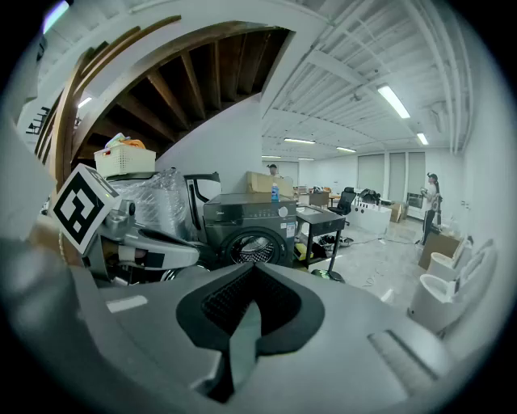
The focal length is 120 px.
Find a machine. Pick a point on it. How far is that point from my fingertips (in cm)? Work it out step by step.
Where the fingertips would meet: at (249, 260), depth: about 10.7 cm
Machine: at (246, 230), depth: about 72.2 cm
Ahead = object depth - fingertip depth = 72.2 - 10.7 = 61.5 cm
Right of the fingertips: about -5.6 cm
Down from the fingertips: about 11.4 cm
Distance = sqrt(ahead^2 + right^2 + down^2) = sqrt(61.5^2 + (-5.6)^2 + 11.4^2) = 62.8 cm
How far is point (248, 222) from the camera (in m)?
0.71
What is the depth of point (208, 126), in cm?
154.5
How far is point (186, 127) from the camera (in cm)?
132.5
